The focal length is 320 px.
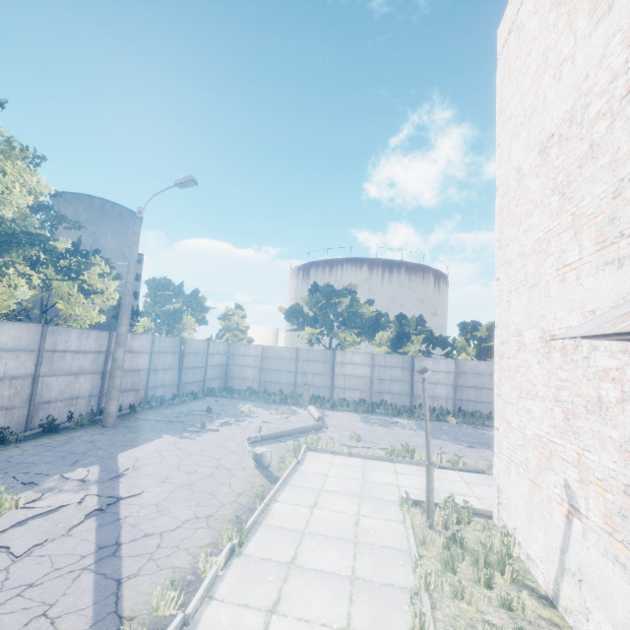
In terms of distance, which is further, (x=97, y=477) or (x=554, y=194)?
(x=97, y=477)

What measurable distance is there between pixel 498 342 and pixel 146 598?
26.2 ft

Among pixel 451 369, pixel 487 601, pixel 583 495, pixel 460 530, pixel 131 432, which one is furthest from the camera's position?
pixel 451 369

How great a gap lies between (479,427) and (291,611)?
54.2 feet

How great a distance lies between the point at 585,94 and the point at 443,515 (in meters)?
7.88

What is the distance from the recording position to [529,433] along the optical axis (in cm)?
575

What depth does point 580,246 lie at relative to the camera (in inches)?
180

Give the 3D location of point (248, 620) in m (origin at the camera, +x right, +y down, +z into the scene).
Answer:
(-0.86, 3.93, 4.05)

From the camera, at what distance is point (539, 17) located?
6.18 metres

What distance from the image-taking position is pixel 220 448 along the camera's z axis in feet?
35.3

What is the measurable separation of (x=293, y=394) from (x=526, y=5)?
21.9 metres

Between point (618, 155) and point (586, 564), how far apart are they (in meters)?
5.25

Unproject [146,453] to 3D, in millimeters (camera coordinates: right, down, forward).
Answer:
(-5225, 4281, 9750)

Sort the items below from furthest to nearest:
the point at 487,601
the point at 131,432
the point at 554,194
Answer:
1. the point at 131,432
2. the point at 554,194
3. the point at 487,601

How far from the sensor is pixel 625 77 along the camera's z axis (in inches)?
152

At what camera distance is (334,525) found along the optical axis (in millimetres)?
6469

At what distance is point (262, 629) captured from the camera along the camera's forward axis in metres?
3.94

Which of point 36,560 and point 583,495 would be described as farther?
point 36,560

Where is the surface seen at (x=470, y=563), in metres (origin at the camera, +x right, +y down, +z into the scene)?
(2.73, 4.38, 5.55)

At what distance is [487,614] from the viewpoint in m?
4.44

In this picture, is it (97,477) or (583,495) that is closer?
(583,495)

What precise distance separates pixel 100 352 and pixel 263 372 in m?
12.8

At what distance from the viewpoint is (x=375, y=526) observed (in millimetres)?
6547
